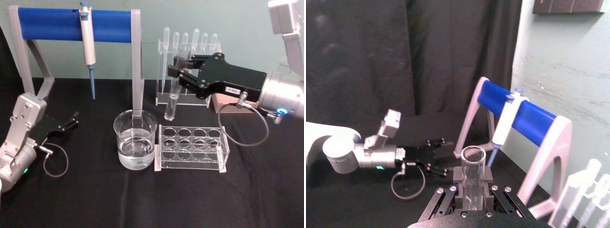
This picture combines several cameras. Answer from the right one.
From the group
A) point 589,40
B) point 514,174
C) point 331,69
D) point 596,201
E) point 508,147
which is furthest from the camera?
point 508,147

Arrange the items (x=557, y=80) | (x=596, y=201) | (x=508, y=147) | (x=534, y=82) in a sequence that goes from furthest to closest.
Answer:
(x=508, y=147)
(x=534, y=82)
(x=557, y=80)
(x=596, y=201)

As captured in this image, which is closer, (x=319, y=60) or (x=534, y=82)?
(x=319, y=60)

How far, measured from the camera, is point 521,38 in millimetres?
886

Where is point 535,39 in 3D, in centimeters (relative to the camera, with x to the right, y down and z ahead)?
(34.3, -33.1, 81.8)

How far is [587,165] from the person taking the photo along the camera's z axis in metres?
0.703

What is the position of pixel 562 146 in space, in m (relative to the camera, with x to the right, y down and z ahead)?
(0.201, 0.062, 0.357)

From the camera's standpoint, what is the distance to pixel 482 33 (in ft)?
2.720

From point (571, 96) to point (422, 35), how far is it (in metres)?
0.634

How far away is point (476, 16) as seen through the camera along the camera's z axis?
79.0 centimetres

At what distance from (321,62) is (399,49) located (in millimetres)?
275

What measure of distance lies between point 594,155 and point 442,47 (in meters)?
0.725

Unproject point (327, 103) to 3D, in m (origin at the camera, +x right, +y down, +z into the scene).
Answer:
(-0.508, -0.041, 0.721)

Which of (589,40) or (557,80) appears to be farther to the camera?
(557,80)

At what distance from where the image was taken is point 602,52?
1.989ft

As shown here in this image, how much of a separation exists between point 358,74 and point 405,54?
0.649 ft

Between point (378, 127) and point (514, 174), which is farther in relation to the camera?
point (378, 127)

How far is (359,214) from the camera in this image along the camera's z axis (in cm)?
43.6

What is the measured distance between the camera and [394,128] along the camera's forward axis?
358mm

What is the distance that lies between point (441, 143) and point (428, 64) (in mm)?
436

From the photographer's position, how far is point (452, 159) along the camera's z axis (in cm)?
63.3

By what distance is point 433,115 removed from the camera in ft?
2.958

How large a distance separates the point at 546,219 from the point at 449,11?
0.775 metres
